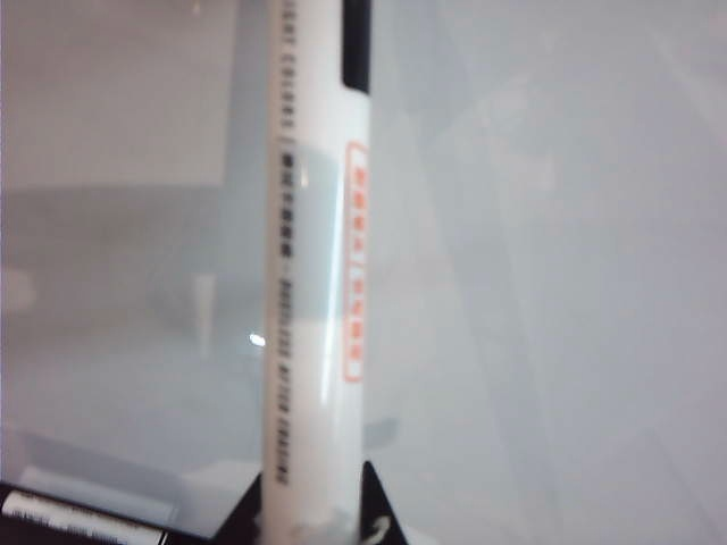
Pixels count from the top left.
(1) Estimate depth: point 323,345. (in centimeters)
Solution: 8.0 centimeters
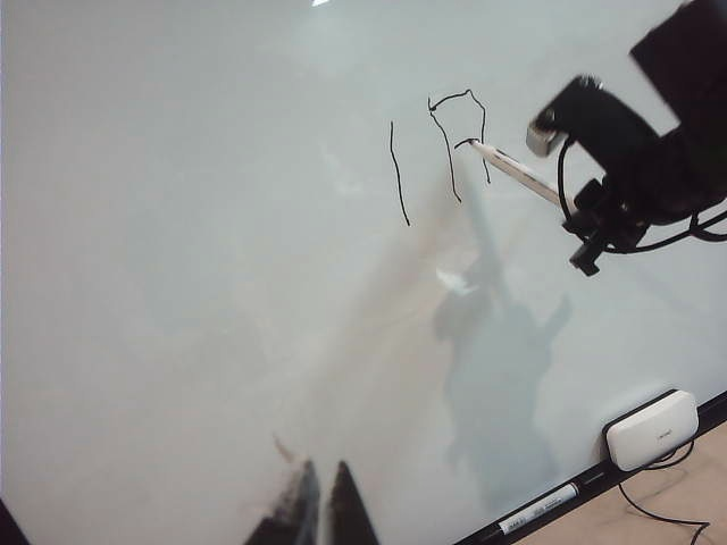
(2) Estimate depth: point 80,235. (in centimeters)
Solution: 43.7 centimeters
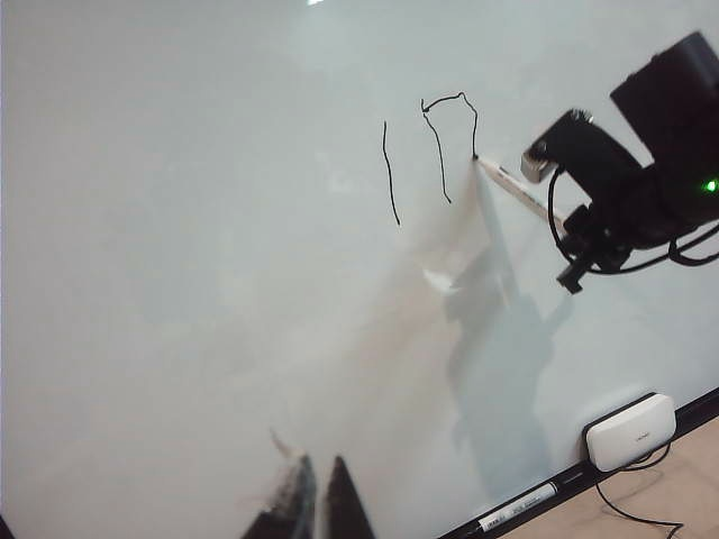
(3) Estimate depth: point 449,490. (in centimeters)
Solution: 60.5 centimeters
